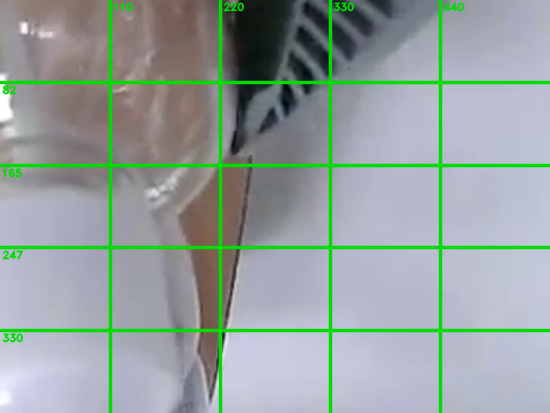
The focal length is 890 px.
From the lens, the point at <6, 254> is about 8.1 cm away.
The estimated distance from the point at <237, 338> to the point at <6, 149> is 22.1 cm.
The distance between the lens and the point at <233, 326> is 30.1 cm.
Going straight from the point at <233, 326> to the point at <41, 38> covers 21.3 cm.
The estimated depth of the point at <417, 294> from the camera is 30.6 cm.
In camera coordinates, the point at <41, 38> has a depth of 9.6 cm.
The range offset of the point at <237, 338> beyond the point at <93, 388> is 22.9 cm.
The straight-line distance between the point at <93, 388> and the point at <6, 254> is 1.5 cm.
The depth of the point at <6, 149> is 9.1 cm.
